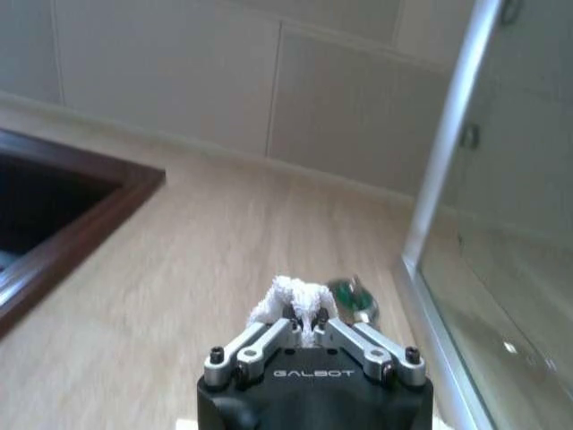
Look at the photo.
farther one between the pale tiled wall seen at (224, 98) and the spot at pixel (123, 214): The pale tiled wall seen at (224, 98).
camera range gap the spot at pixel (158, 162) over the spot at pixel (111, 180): 14.6 centimeters.
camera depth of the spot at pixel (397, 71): 77.1 centimeters.
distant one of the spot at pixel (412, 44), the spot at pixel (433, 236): The spot at pixel (412, 44).
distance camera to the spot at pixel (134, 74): 81.3 centimeters.
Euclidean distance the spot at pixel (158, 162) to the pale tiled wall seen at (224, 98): 22.2 centimeters.
